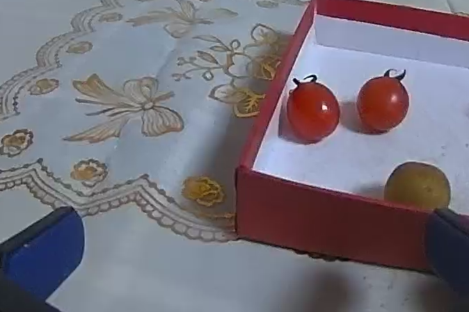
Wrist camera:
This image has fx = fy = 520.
[request] whats closer to the camera the red tomato located at x=310, y=105 or the red tray
[reply] The red tray
[request] How wide must the gripper open to fit around the red tomato located at x=310, y=105?
[reply] About 25 mm
[request] Judging from the image, how far is the red tray located at x=314, y=199 from the red tomato located at x=310, y=105?
[reply] About 74 mm
